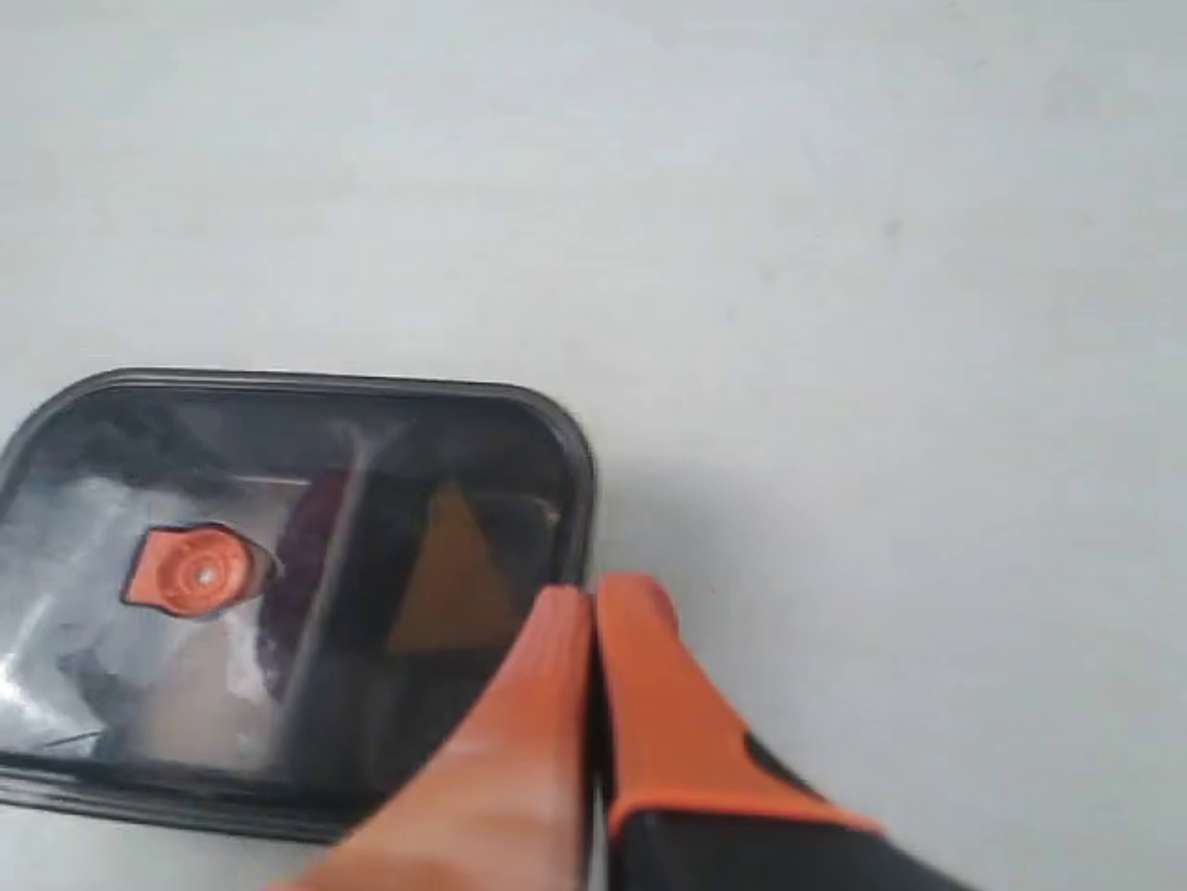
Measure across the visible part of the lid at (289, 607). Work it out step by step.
True span ≈ 15.8 cm
Opposite edges: (278, 836), (302, 376)
Span in pixels = sqrt((302 - 278)^2 + (836 - 376)^2) = 461 px
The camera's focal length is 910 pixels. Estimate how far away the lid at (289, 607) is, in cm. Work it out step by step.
Distance from the camera = focal length * true span / span in pixels = 910 * 15.8 / 461 = 31.2 cm
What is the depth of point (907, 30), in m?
0.480
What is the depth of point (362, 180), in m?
0.475
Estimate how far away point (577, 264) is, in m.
0.437
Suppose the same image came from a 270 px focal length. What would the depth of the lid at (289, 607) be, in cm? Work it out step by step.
Distance from the camera = focal length * true span / span in pixels = 270 * 15.8 / 461 = 9.3 cm
